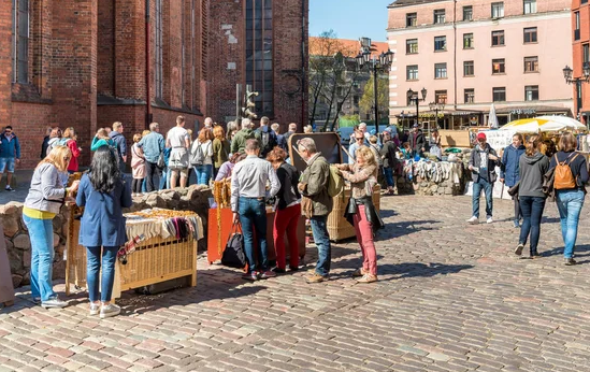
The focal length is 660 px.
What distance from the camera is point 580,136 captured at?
2984 centimetres

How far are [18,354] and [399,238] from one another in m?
7.66

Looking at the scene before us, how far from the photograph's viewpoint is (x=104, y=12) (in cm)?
2275

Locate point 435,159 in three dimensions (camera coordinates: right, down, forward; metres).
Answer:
(4.51, -0.84, 21.16)

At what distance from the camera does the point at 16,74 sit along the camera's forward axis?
19059 mm

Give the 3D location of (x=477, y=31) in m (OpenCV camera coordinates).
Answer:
(17.00, -14.35, 61.34)

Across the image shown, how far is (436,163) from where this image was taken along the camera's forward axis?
20005 mm

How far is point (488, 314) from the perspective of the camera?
6909 mm

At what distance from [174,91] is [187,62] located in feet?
10.0

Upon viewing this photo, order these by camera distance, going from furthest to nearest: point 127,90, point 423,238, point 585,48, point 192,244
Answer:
point 585,48 > point 127,90 > point 423,238 > point 192,244

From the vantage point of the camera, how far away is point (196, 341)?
598cm

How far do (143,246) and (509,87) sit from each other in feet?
189

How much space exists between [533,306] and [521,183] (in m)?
3.45

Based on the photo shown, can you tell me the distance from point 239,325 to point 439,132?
27.0 m

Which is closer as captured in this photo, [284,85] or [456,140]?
[456,140]

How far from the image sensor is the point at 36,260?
742 centimetres

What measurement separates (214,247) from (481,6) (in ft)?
188

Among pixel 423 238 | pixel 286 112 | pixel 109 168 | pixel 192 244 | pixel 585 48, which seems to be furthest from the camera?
pixel 585 48

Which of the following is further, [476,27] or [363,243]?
[476,27]

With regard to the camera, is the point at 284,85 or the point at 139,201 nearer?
the point at 139,201

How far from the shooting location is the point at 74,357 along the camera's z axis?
18.2 ft

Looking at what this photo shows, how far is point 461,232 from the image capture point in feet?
41.4

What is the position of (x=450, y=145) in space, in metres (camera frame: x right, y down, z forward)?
(7.90, -2.04, 33.47)
